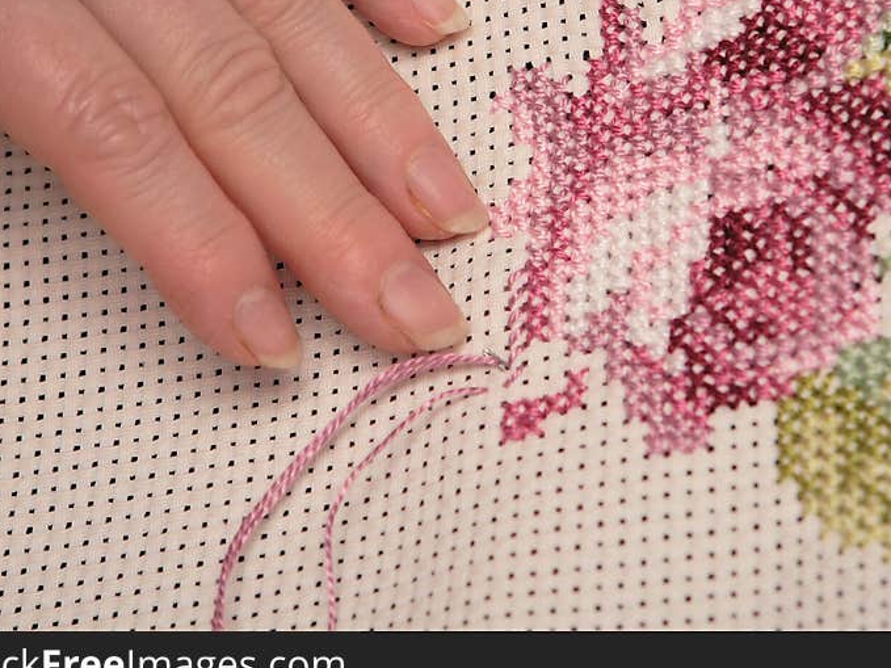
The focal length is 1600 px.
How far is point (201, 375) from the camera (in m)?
0.26
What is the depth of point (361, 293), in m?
0.25
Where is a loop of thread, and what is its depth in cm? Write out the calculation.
Position in the image: (322, 441)
Edge pixels: (211, 622), (450, 352)
Span in the image = sqrt((450 - 211)**2 + (622 - 352)**2) = 361 px
Actual span ~ 5.7 cm
Distance from the camera = focal length * actual span / span in the image = 1600 * 5.7 / 361 = 25.3 cm
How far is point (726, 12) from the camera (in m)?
0.26
